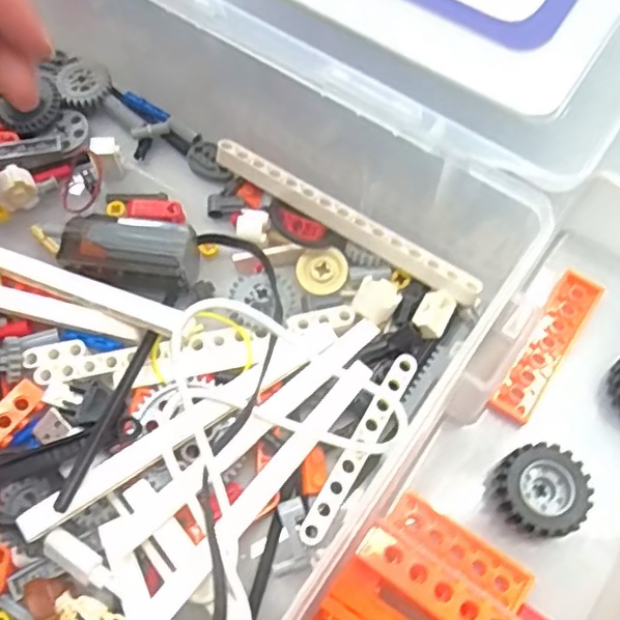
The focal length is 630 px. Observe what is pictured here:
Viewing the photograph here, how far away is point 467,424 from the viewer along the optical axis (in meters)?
0.230

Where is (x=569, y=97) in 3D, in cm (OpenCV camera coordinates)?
(8.3, -6.8, 20.3)

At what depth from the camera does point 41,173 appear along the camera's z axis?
0.879ft

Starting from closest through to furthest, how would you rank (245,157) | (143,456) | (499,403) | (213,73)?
(143,456) < (499,403) < (245,157) < (213,73)

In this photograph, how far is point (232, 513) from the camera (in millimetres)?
200

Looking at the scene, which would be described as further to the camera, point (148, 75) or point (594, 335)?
point (148, 75)

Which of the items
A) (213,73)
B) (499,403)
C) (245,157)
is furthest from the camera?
(213,73)

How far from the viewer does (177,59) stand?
28.6cm

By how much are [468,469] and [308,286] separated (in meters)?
0.089

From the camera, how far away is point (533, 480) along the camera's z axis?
0.212 m

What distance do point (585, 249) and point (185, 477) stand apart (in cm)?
17.0

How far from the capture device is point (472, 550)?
0.207m

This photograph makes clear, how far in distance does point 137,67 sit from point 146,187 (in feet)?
0.212

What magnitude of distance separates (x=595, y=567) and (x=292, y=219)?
164 mm

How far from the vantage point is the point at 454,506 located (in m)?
0.218

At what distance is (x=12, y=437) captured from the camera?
0.717 feet

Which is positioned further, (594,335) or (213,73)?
(213,73)

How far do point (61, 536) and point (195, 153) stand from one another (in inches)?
6.30

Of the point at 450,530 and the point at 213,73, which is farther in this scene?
the point at 213,73

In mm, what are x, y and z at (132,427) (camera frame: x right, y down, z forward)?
(-60, 40, 213)

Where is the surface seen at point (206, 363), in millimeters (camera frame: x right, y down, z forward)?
(-38, 20, 231)

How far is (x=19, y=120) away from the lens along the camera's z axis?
0.269m

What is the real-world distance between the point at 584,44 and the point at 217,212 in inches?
5.73
